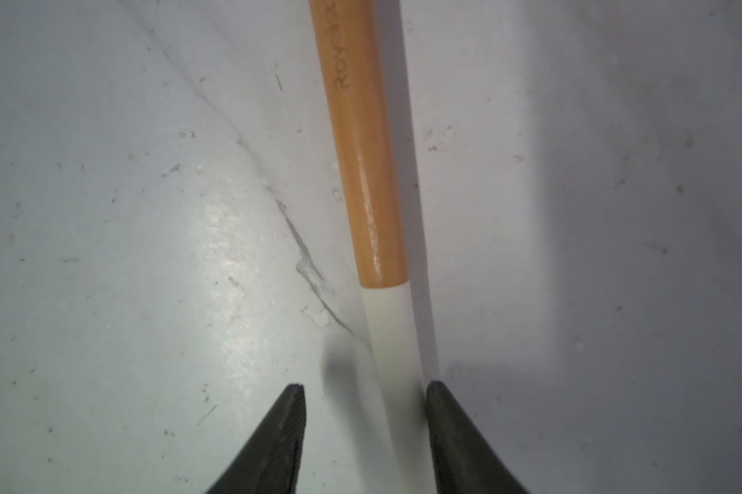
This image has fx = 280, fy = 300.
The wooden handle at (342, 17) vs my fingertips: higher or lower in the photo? higher
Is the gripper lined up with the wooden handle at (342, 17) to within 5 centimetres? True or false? false
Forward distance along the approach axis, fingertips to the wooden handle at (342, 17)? around 0.038 metres
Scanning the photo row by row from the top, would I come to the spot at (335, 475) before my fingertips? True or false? false
